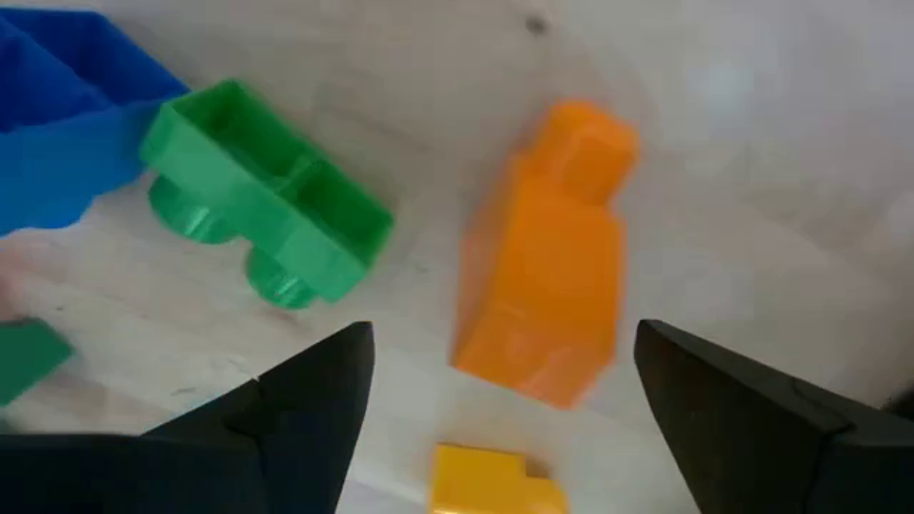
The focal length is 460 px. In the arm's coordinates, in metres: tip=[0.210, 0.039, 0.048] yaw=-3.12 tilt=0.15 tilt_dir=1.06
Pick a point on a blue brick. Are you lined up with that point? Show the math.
Blue brick: pixel (64, 122)
Spot straight below the gripper: (503, 338)
Offset right in the image ≈ -0.101 m
Offset up in the image ≈ 0.047 m
Image right, in the arm's axes = (cos(yaw), sin(yaw)) = (cos(-3.12), sin(-3.12)) = (-1.000, -0.022)
Image up, in the arm's axes = (-sin(yaw), cos(yaw)) = (0.022, -1.000)
Move = offset right * image right + offset up * image up = -0.101 * (-1.000, -0.022) + 0.047 * (0.022, -1.000) = (0.102, -0.045) m
New position = tip + move = (0.210, 0.039) + (0.102, -0.045) = (0.312, -0.006) m
Length of the move = sqrt(0.102^2 + (-0.045)^2) = 0.111 m
Lined up (within 0.02 m)? 0.111 >= 0.02, so no
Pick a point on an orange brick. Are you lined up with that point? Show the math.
Orange brick: pixel (550, 257)
Spot straight below the gripper: (503, 338)
Offset right in the image ≈ 0.010 m
Offset up in the image ≈ 0.016 m
Image right, in the arm's axes = (cos(yaw), sin(yaw)) = (cos(-3.12), sin(-3.12)) = (-1.000, -0.022)
Image up, in the arm's axes = (-sin(yaw), cos(yaw)) = (0.022, -1.000)
Move = offset right * image right + offset up * image up = 0.010 * (-1.000, -0.022) + 0.016 * (0.022, -1.000) = (-0.010, -0.016) m
New position = tip + move = (0.210, 0.039) + (-0.010, -0.016) = (0.200, 0.023) m
Length of the move = sqrt((-0.010)^2 + (-0.016)^2) = 0.019 m
Lined up (within 0.02 m)? 0.019 < 0.02, so yes
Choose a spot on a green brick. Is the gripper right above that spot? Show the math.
Green brick: pixel (264, 213)
Spot straight below the gripper: (503, 338)
Offset right in the image ≈ -0.065 m
Offset up in the image ≈ 0.021 m
Image right, in the arm's axes = (cos(yaw), sin(yaw)) = (cos(-3.12), sin(-3.12)) = (-1.000, -0.022)
Image up, in the arm's axes = (-sin(yaw), cos(yaw)) = (0.022, -1.000)
Move = offset right * image right + offset up * image up = -0.065 * (-1.000, -0.022) + 0.021 * (0.022, -1.000) = (0.065, -0.020) m
New position = tip + move = (0.210, 0.039) + (0.065, -0.020) = (0.275, 0.019) m
Length of the move = sqrt(0.065^2 + (-0.020)^2) = 0.068 m
Lined up (within 0.02 m)? 0.068 >= 0.02, so no
